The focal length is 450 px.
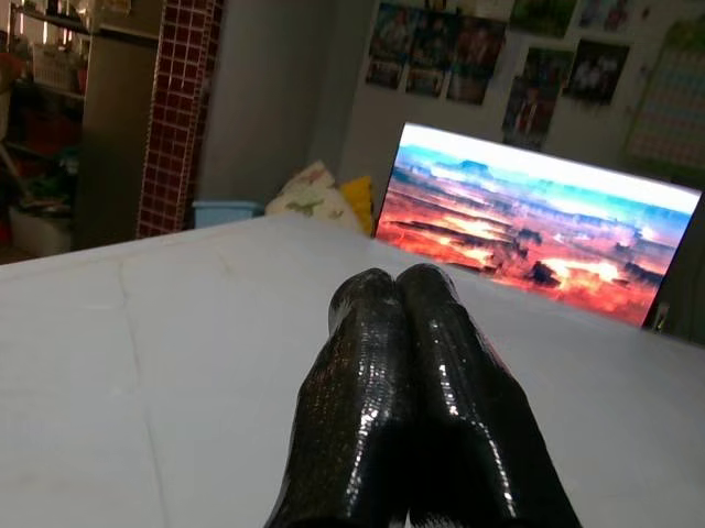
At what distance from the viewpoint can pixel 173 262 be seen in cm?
47.3

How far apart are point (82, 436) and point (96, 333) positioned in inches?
4.15

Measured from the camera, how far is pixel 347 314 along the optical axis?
7.4 cm

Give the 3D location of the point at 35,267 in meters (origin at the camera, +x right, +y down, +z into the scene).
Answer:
(-0.270, 0.008, 0.382)

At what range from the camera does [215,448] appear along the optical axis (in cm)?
23.5

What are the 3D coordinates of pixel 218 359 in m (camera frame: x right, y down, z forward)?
(-0.094, 0.072, 0.318)

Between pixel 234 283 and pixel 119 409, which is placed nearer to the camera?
pixel 119 409

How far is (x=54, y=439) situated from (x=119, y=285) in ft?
0.634

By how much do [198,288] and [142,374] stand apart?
0.152 m

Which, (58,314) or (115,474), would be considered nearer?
(115,474)

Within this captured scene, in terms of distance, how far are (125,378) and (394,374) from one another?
261mm

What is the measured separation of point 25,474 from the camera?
0.195 m

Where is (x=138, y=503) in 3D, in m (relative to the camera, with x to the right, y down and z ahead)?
(-0.092, 0.107, 0.194)

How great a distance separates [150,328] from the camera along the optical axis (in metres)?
0.335

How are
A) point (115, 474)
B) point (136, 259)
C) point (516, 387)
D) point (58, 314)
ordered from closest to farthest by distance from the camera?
point (516, 387)
point (115, 474)
point (58, 314)
point (136, 259)

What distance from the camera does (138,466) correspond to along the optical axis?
212 millimetres

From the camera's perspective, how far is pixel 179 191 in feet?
4.670

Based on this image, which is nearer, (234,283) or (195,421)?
(195,421)

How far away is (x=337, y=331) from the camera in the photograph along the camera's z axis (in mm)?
72

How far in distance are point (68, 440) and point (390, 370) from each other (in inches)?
8.84

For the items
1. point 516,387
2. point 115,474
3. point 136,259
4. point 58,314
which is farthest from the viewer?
point 136,259

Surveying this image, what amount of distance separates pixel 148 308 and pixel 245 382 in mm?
123

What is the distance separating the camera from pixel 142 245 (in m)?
0.495
